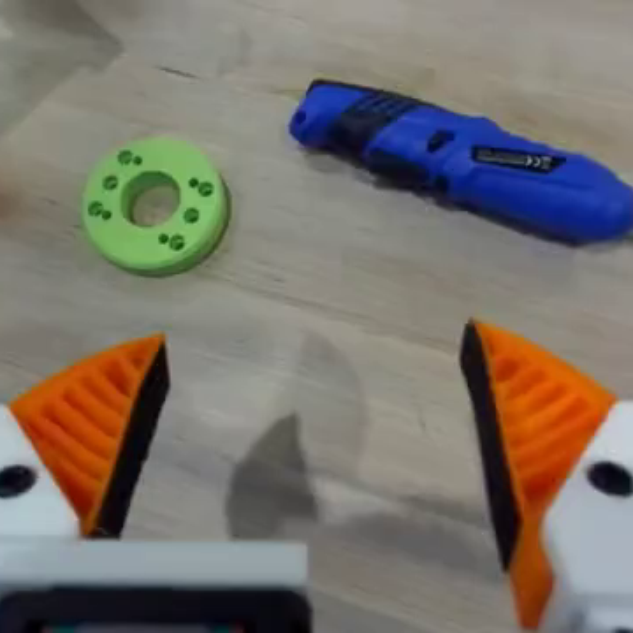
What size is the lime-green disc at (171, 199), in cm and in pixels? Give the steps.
Physical size ≈ 8.8 cm
Edge pixels: (91, 240), (218, 176)
Size in the image = sqrt((218 - 91)^2 + (240 - 176)^2) = 142 px
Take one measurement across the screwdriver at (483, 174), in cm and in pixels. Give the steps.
Physical size ≈ 5.0 cm
Edge pixels: (471, 209), (500, 126)
Size in the image = sqrt((500 - 471)^2 + (209 - 126)^2) = 88 px
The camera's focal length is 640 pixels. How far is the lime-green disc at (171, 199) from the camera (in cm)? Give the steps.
Distance from the camera = focal length * physical size / size in the image = 640 * 8.8 / 142 = 39.7 cm
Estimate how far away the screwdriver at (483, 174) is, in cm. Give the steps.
Distance from the camera = focal length * physical size / size in the image = 640 * 5.0 / 88 = 36.4 cm
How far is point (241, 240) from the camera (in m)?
0.408
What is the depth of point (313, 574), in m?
0.354
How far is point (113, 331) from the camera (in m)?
0.400
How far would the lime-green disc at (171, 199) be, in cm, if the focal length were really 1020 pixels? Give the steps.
Distance from the camera = focal length * physical size / size in the image = 1020 * 8.8 / 142 = 63.2 cm
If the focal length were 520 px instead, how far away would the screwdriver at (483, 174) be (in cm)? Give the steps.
Distance from the camera = focal length * physical size / size in the image = 520 * 5.0 / 88 = 29.5 cm
